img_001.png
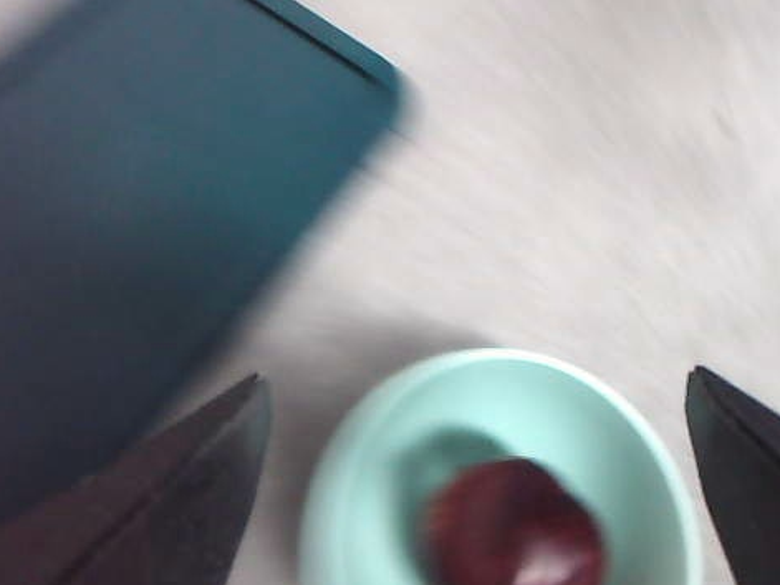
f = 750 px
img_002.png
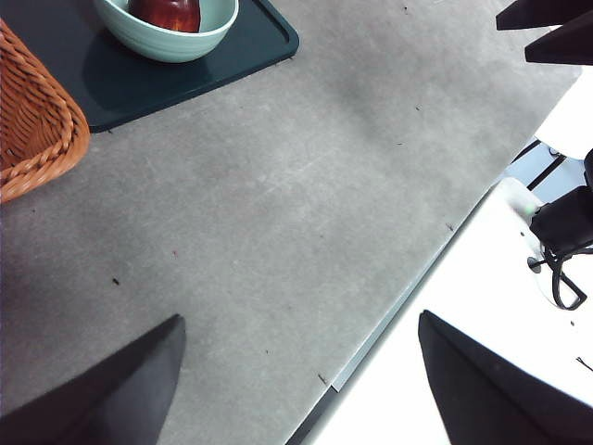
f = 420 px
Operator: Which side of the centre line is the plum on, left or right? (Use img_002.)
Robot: Left.
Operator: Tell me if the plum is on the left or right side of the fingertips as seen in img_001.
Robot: Right.
